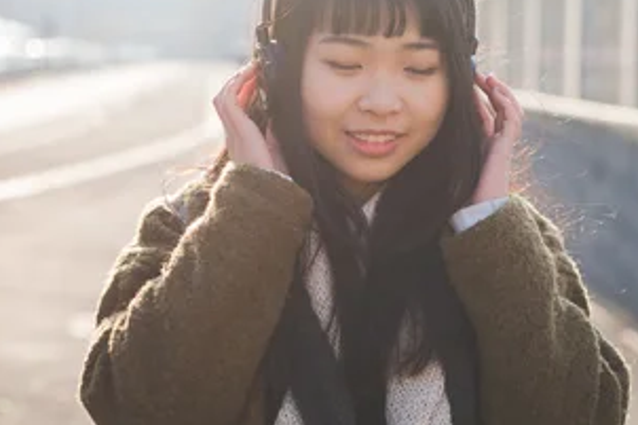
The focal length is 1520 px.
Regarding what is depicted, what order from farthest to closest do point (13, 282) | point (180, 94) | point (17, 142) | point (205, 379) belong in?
point (180, 94) → point (17, 142) → point (13, 282) → point (205, 379)

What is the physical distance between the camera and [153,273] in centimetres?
228

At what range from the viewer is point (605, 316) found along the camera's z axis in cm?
934

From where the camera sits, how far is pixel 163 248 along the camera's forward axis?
2.29m

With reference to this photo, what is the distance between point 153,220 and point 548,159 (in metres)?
9.89

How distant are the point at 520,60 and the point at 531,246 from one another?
12264 millimetres

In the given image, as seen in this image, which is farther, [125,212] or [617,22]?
[125,212]

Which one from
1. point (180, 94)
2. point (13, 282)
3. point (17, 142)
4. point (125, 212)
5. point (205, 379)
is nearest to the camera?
point (205, 379)

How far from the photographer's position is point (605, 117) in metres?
10.5

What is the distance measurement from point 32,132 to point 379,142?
1080 inches

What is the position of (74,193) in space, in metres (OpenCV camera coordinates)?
(-2.65, -0.21, 16.75)

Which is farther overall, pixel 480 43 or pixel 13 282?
pixel 13 282

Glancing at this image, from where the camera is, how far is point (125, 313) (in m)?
2.20

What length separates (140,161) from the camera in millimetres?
21654

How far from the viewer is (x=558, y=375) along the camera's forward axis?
217 cm

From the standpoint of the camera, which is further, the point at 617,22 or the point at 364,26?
the point at 617,22

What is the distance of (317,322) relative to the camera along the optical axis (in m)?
2.14

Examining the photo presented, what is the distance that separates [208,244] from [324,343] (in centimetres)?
21

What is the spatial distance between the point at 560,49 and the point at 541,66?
1.04 m

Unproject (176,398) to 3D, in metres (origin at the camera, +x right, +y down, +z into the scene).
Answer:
(-0.20, 0.26, 2.11)

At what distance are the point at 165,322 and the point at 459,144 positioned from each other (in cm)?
52

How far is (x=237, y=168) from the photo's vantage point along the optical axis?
2.19m

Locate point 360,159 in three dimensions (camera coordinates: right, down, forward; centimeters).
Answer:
(6, -8, 222)
